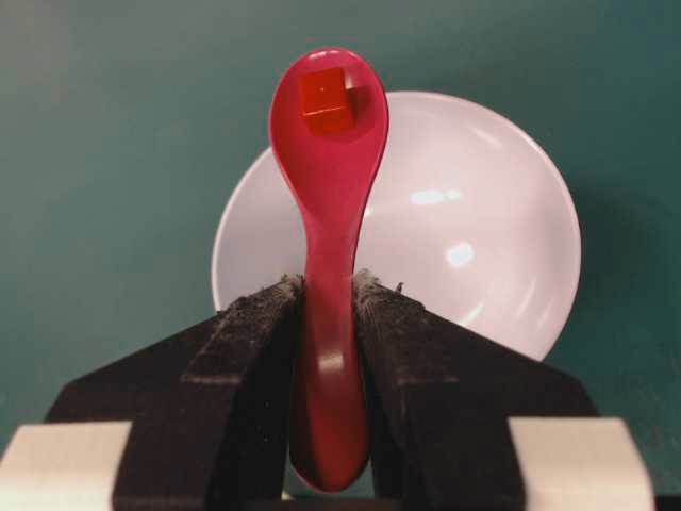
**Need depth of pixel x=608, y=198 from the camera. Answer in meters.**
0.343 m

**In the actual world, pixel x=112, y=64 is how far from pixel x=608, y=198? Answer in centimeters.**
32.3 cm

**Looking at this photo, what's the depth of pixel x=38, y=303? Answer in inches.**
15.6 in

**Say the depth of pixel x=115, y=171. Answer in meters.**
0.421 m

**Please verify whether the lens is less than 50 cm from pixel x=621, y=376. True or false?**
true

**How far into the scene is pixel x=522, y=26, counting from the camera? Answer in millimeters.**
396 mm

